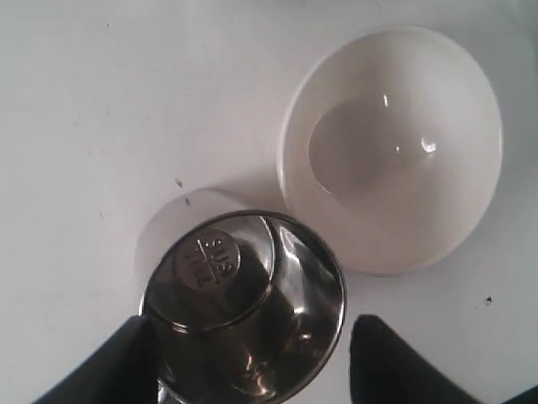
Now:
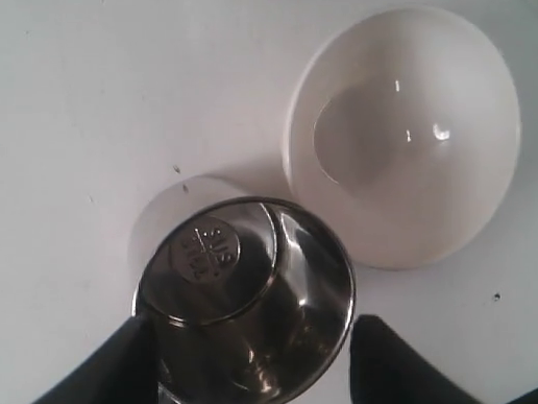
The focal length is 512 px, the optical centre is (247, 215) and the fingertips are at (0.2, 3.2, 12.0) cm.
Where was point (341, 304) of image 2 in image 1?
[334, 311]
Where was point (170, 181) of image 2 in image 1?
[172, 194]
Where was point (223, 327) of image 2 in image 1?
[224, 333]
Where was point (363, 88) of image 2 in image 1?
[354, 104]
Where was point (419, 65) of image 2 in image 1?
[407, 81]
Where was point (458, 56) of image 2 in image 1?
[443, 74]
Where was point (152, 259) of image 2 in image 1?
[157, 269]
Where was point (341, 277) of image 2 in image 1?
[333, 286]
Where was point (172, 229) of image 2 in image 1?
[176, 240]
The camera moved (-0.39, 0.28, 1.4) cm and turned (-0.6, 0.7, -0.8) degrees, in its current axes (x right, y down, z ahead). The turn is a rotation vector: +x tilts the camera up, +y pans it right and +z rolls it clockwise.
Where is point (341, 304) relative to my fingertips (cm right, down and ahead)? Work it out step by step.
Same point in image 1: (334, 311)
Lens distortion: small
With the camera's turn undone = (334, 311) rotated by (0.6, -0.7, 0.8) degrees = (326, 306)
Disparity in x = 326 - 341 = -15 px
Pixels from centre = 326 - 247 = 79 px
Depth = (focal length · move right - pixels from centre · move ahead) / disparity = (512 · (-0.39) - 79 · 1.4) / (-15) = (-199.68 - 110.6) / (-15) = -310.28 / (-15) = 20.7 cm
Right of the camera = (x - centre x) · depth / focal length = (341 - 247) · 20.7 / 512 = 3.8 cm
Down from the camera = (y - centre y) · depth / focal length = (304 - 215) · 20.7 / 512 = 3.6 cm
Offset = (right, down, depth) - fingertips = (3.8, 3.6, 20.7) - (0.2, 3.2, 12.0) = (3.6, 0.4, 8.7) cm
Is that point where the fingertips would close? no
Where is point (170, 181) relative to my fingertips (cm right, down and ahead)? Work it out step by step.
Same point in image 1: (172, 194)
Lens distortion: small
With the camera's turn undone = (172, 194) rotated by (0.6, -0.7, 0.8) degrees = (166, 187)
Disparity in y = 187 - 181 = 6 px, too small to triangulate
Estimated depth ≈ 24.4 cm
Right of the camera = (x - centre x) · depth / focal length = (170 - 247) · 24.4 / 512 = -3.7 cm
Down from the camera = (y - centre y) · depth / focal length = (181 - 215) · 24.4 / 512 = -1.6 cm
Offset = (right, down, depth) - fingertips = (-3.7, -1.6, 24.4) - (0.2, 3.2, 12.0) = (-3.9, -4.8, 12.4) cm
Is that point where the fingertips would close? no
